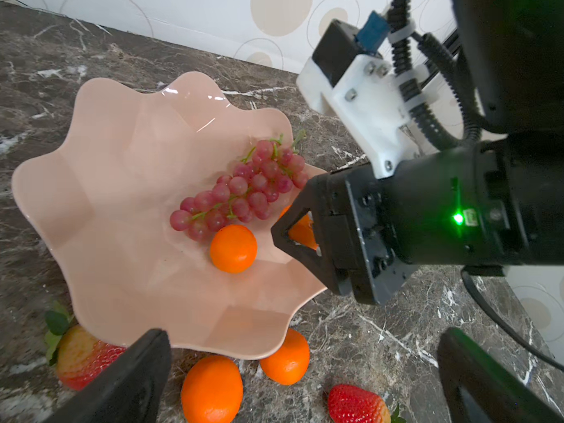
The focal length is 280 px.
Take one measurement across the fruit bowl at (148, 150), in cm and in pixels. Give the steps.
Real span ≈ 21.1 cm
Opposite edges: (137, 92), (190, 348)
Span in pixels = √((190 − 137)² + (348 − 92)²) = 261 px
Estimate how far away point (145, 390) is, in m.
0.08
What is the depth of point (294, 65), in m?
0.54
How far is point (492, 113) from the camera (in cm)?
10.1
